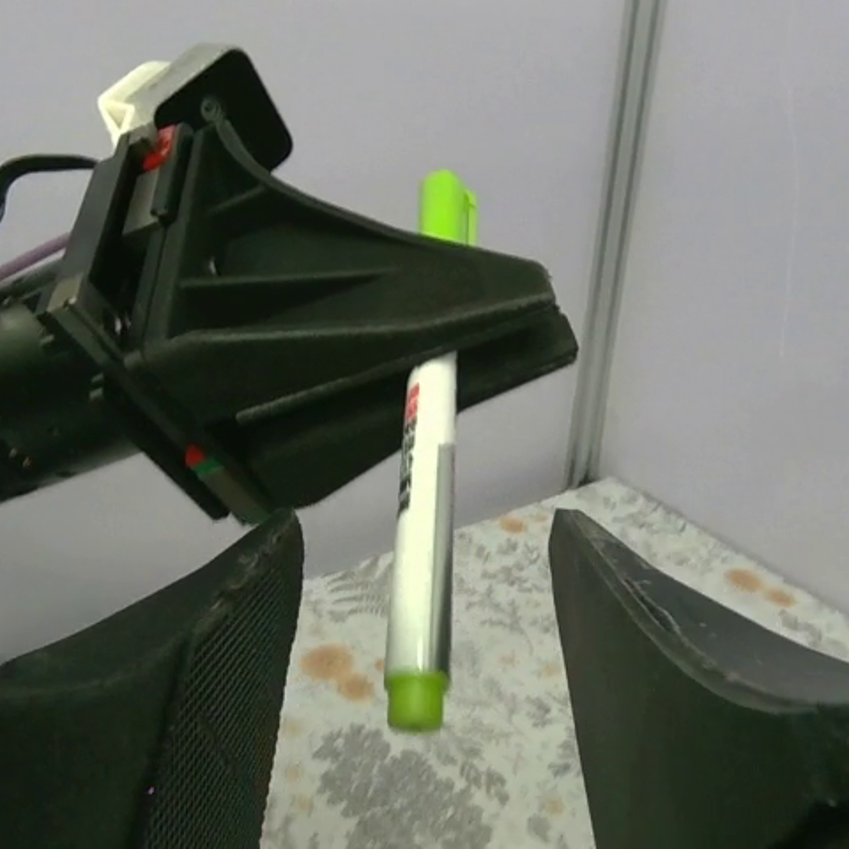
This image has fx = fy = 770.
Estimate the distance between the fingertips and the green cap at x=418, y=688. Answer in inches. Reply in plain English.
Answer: The fingertips are 1.5 inches from the green cap at x=418, y=688.
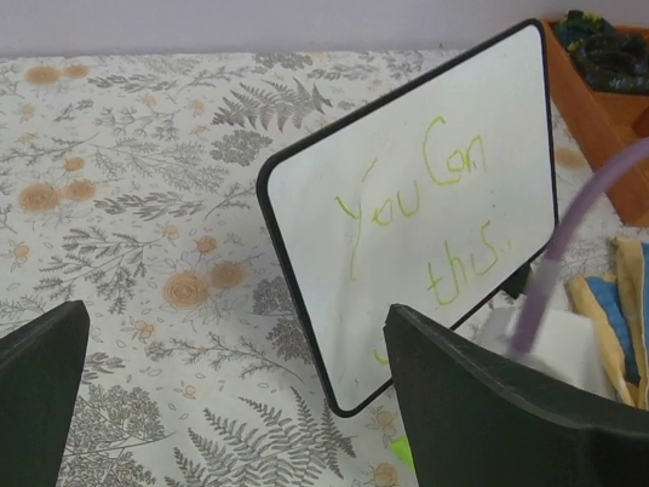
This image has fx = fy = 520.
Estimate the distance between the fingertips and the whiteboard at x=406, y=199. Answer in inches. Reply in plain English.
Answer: The fingertips are 10.1 inches from the whiteboard at x=406, y=199.
